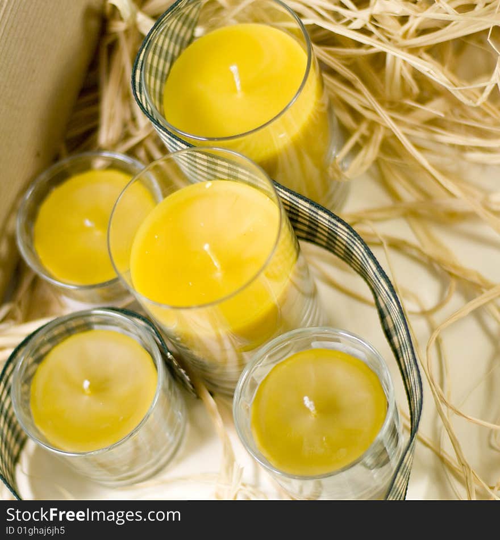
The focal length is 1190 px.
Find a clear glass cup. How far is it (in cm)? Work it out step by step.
Position in the image: (210, 320)
Edges: (186, 149), (232, 391)
Span in the image = √((232 - 186)² + (391 - 149)²) = 246 px
Physical span ≈ 9.6 cm
Distance from the camera = focal length × physical span / span in the image = 1190 × 9.6 / 246 = 46.4 cm
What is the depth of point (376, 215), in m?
0.530
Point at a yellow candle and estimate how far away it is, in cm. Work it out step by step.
Position in the image: (254, 99)
Edges: (189, 46), (330, 181)
Span in the image = √((330 - 189)² + (181 - 46)²) = 195 px
Physical span ≈ 8.3 cm
Distance from the camera = focal length × physical span / span in the image = 1190 × 8.3 / 195 = 50.7 cm
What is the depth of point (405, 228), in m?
0.527
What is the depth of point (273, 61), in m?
0.507
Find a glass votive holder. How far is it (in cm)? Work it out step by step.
Position in the image: (243, 301)
Edges: (182, 151), (231, 393)
Span in the image = √((231 - 182)² + (393 - 151)²) = 247 px
Physical span ≈ 9.7 cm
Distance from the camera = focal length × physical span / span in the image = 1190 × 9.7 / 247 = 46.7 cm
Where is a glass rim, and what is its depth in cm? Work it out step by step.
Position in the image: (249, 281)
Edges: (133, 294), (259, 166)
Span in the image = √((259 - 133)² + (294 - 166)²) = 180 px
Physical span ≈ 6.8 cm
Distance from the camera = focal length × physical span / span in the image = 1190 × 6.8 / 180 = 45.0 cm
